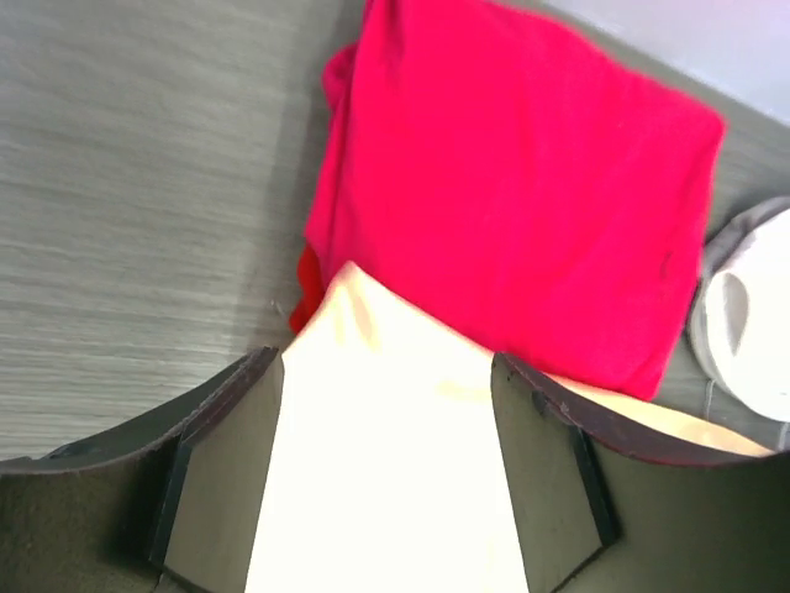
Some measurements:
> Check the distance from my fingertips to the red cloth at (516, 182). Give it in cm. Digits only.
16.6
